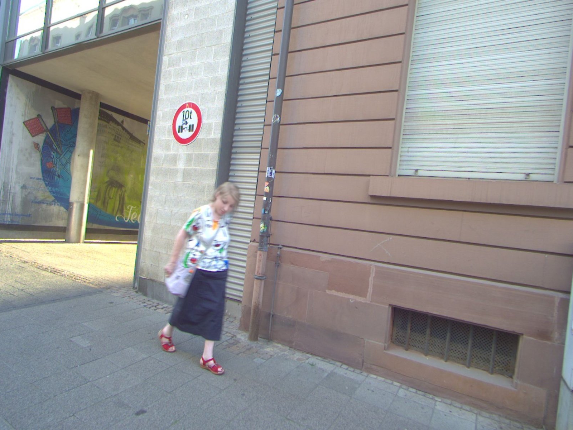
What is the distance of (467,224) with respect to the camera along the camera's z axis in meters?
3.17

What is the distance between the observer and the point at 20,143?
29.7 ft

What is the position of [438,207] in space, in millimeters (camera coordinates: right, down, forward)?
(1376, -67, 3291)

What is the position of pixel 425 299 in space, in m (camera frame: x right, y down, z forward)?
(1.25, 0.73, 3.21)

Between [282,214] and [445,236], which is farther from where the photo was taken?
[282,214]

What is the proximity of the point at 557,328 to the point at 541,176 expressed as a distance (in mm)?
1197

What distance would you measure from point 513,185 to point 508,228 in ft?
1.53

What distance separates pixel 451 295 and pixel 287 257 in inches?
64.6

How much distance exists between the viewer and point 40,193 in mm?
9526

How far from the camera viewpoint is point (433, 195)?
3.25m

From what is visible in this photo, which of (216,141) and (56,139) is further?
(56,139)

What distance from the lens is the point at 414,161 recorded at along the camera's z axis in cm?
366

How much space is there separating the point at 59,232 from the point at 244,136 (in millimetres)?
8285

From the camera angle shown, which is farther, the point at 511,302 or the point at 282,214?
the point at 282,214

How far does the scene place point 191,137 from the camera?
480cm

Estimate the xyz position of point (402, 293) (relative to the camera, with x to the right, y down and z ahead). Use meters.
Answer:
(1.07, 0.70, 3.31)

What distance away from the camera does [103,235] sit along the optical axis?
37.1 feet

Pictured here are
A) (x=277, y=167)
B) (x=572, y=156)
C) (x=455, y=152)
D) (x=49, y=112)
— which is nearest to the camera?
(x=572, y=156)

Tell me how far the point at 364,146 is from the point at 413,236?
0.98 m

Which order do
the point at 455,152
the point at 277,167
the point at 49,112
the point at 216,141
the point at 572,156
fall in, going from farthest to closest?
the point at 49,112 → the point at 216,141 → the point at 277,167 → the point at 455,152 → the point at 572,156

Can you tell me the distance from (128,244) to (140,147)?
10.8ft

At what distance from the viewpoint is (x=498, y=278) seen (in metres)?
3.02

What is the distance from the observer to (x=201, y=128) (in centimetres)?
476
